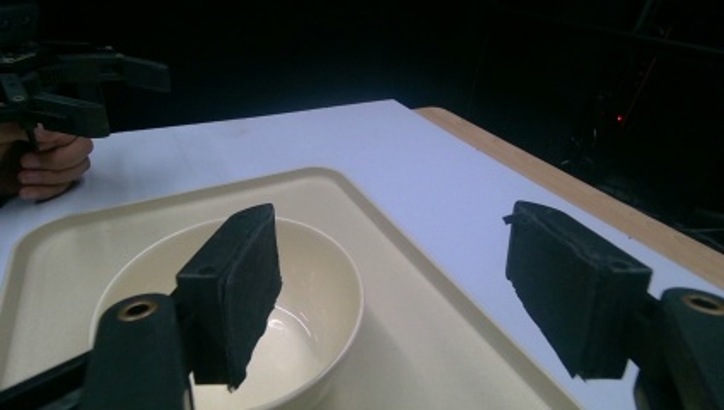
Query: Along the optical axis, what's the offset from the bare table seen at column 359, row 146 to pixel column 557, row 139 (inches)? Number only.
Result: 38.4
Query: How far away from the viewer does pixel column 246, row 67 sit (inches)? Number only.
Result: 34.4
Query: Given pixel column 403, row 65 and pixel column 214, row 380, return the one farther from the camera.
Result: pixel column 403, row 65
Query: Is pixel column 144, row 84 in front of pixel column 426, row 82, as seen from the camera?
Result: yep
